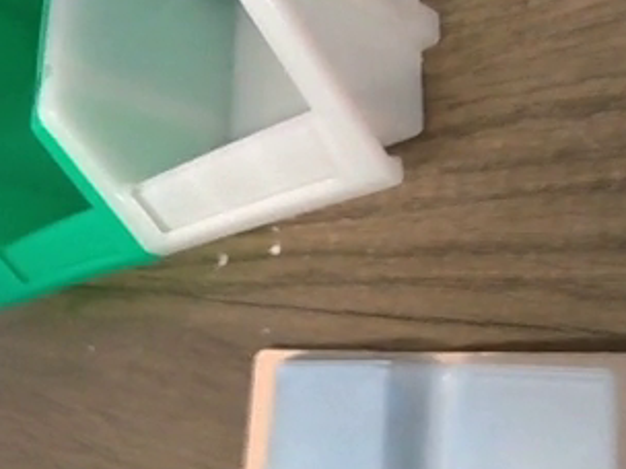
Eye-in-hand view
Input: What is the distance between the camera and the spot at (136, 165)? [centimeters]
Output: 29.7 cm
Input: Which is closer to where the photo was taken from, the spot at (592, 151) or the spot at (410, 241)?
Output: the spot at (592, 151)
Input: how far apart the spot at (410, 241) and the spot at (592, 151)
[centimeters]
Output: 6.4 cm
Input: distance camera the spot at (349, 192)
[centimeters]
Output: 23.5 cm
